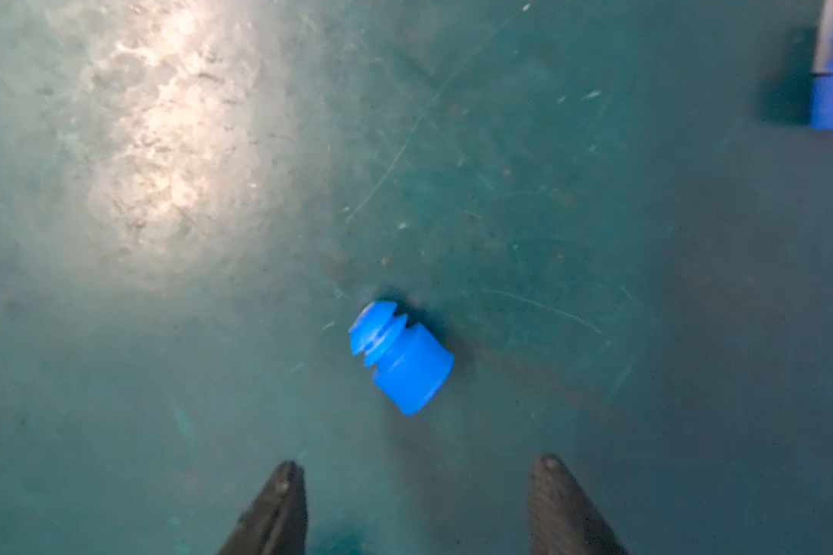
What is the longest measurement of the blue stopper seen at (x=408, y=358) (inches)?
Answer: I make the blue stopper seen at (x=408, y=358) about 0.9 inches.
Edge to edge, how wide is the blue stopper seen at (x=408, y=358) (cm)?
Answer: Maybe 1.6 centimeters.
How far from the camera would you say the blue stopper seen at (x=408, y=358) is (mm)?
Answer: Approximately 116 millimeters.
